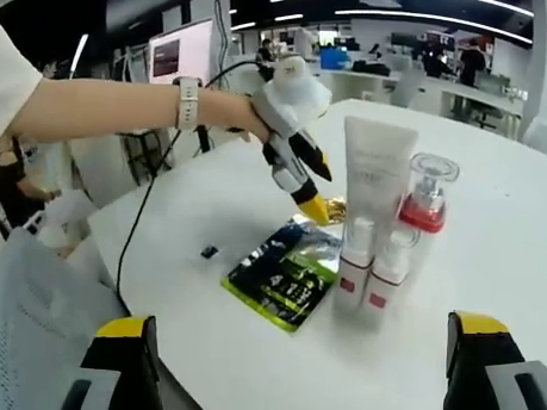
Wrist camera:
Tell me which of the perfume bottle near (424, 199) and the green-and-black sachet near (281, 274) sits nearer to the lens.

perfume bottle

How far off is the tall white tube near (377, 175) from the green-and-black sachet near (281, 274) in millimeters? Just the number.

170

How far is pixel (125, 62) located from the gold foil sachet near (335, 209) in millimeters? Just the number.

1307

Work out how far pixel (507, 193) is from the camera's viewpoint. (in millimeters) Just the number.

379

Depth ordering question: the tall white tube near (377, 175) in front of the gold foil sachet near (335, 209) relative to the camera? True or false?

true

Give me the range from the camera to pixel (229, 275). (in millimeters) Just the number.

306

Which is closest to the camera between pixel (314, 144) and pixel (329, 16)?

pixel (314, 144)

